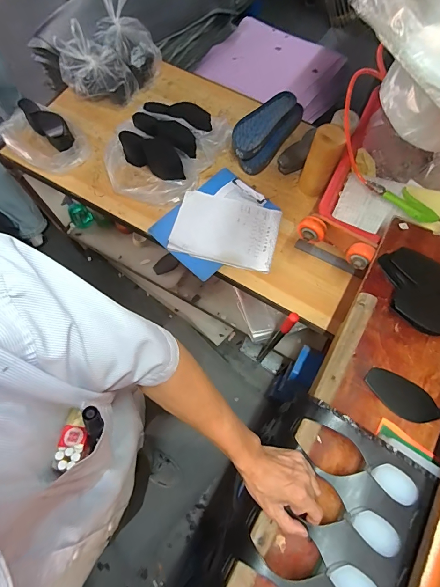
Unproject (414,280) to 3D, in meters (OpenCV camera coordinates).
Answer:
(0.379, -0.025, 0.645)

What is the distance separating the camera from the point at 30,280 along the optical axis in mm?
229

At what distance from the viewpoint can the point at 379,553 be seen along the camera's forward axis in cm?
47.0

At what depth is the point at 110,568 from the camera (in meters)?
1.24

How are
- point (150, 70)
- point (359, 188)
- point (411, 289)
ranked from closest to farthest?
point (411, 289)
point (359, 188)
point (150, 70)

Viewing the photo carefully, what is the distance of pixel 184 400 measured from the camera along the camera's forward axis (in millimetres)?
425

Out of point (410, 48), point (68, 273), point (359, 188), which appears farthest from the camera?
point (359, 188)

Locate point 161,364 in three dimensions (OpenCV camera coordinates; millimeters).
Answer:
(-65, 79, 367)

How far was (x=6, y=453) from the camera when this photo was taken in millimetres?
232

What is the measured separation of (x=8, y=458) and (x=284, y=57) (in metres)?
2.06

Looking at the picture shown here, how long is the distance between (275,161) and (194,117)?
0.924 feet

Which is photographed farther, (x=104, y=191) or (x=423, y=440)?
(x=104, y=191)

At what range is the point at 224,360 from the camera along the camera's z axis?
155.2 cm

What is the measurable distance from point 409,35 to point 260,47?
1.64 metres

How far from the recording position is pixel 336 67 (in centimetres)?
168.7

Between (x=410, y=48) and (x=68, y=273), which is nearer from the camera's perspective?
(x=68, y=273)

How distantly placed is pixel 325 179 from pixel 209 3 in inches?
59.43

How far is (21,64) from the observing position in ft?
5.59

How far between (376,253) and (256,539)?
57.2 cm

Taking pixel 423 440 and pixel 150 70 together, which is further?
pixel 150 70

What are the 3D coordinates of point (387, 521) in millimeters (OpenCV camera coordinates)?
(242, 330, 479)

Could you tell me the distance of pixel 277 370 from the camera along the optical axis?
59.88 inches

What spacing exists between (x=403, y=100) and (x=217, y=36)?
185.8 cm
